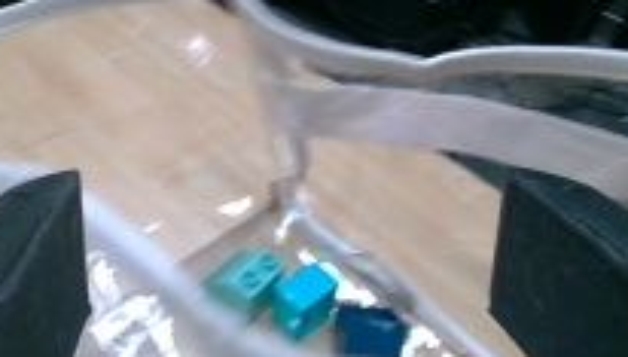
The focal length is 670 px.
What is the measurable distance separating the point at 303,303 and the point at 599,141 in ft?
0.53

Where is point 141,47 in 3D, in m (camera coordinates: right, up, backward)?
(-0.144, 0.109, -0.538)

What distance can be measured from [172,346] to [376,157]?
0.22m

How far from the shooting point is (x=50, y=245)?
0.08 m

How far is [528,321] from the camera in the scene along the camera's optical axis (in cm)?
9.5

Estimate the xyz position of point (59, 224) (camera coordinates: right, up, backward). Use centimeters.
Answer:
(-3.3, -0.6, -8.2)

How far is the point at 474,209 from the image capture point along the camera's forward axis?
1.540 feet

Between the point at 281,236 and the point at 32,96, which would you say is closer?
the point at 281,236

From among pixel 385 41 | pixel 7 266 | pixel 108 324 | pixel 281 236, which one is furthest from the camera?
pixel 385 41

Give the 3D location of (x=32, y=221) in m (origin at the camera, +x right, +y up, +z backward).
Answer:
(-0.035, -0.005, -0.078)

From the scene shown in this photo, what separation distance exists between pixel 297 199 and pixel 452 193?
0.12m

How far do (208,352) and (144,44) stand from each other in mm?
458

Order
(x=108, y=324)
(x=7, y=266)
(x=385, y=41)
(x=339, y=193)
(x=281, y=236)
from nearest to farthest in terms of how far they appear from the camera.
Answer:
(x=7, y=266) < (x=108, y=324) < (x=281, y=236) < (x=339, y=193) < (x=385, y=41)

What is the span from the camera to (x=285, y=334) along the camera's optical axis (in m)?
0.36

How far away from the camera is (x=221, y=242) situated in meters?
0.40

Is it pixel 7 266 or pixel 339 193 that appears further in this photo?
pixel 339 193

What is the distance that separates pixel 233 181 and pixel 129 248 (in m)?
0.30

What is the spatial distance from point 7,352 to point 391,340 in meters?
0.29

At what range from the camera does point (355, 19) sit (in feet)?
5.61

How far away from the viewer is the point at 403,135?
296 millimetres

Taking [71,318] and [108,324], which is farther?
[108,324]

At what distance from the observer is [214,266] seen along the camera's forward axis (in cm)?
38.2

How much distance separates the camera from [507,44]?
197.2 cm
